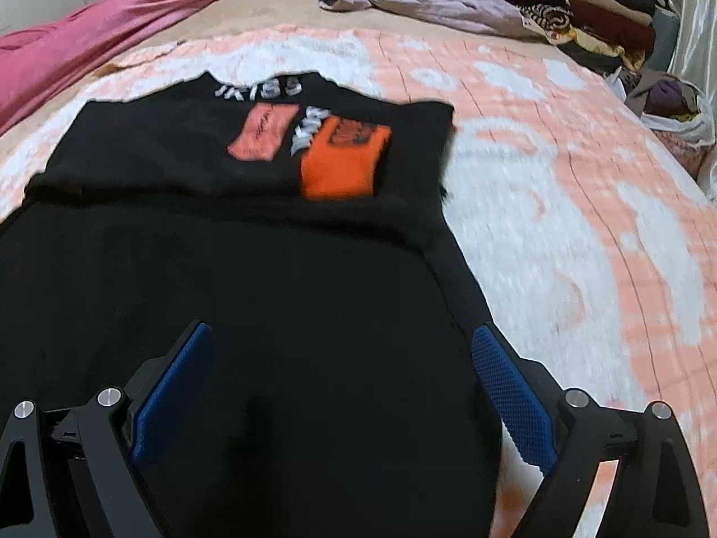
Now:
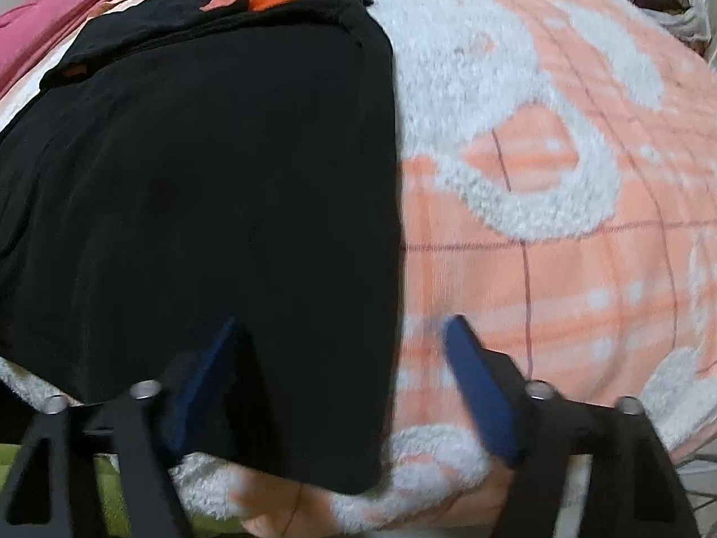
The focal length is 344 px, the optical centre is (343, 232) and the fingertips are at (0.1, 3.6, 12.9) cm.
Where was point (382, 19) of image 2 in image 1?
[467, 246]
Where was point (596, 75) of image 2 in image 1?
[659, 325]
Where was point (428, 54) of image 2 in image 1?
[529, 342]
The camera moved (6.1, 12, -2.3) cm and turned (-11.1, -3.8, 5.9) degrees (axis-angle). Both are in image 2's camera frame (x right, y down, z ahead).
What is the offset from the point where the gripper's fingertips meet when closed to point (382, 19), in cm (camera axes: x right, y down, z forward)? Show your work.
In image 1: (467, 246)
Lens distortion: too large to triangulate
Depth ≈ 22.0 cm
Right of the camera ≈ 2.9 cm
Down from the camera ≈ -15.9 cm
Offset = (right, down, depth) − fingertips = (2.9, -15.9, 22.0) − (0.1, 3.6, 12.9) = (2.8, -19.5, 9.1) cm
Between the fingers? no
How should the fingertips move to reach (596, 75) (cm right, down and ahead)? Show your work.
In image 1: (659, 325)
Lens distortion: too large to triangulate
Depth ≈ 16.7 cm
Right of the camera ≈ 17.2 cm
Down from the camera ≈ -10.6 cm
Offset = (right, down, depth) − fingertips = (17.2, -10.6, 16.7) − (0.1, 3.6, 12.9) = (17.1, -14.2, 3.8) cm
Between the fingers? no
